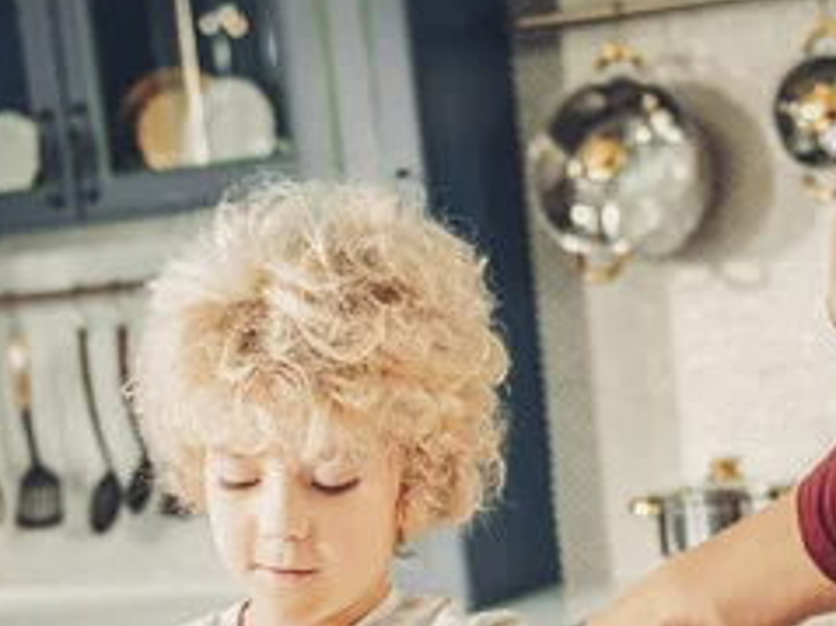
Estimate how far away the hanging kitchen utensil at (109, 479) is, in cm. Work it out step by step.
Edge pixels: (88, 330), (102, 534)
Real size ≈ 37.1 cm
Apparent size = √((102 - 88)² + (534 - 330)²) = 204 px
Focal length ≈ 2010 px
Distance = focal length × real size / apparent size = 2010 × 37.1 / 204 = 365.5 cm
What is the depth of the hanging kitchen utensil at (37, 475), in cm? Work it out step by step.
Edge pixels: (19, 333), (28, 531)
Real size ≈ 36.5 cm
Apparent size = √((28 - 19)² + (531 - 333)²) = 198 px
Distance = focal length × real size / apparent size = 2010 × 36.5 / 198 = 370.5 cm
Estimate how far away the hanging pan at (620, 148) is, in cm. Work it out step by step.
Edge pixels: (554, 104), (692, 244)
Real size ≈ 30.6 cm
Apparent size = √((692 - 554)² + (244 - 104)²) = 197 px
Distance = focal length × real size / apparent size = 2010 × 30.6 / 197 = 312.2 cm
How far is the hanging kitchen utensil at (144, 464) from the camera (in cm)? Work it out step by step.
Edge pixels: (127, 326), (140, 513)
Real size ≈ 33.7 cm
Apparent size = √((140 - 127)² + (513 - 326)²) = 187 px
Distance = focal length × real size / apparent size = 2010 × 33.7 / 187 = 362.2 cm
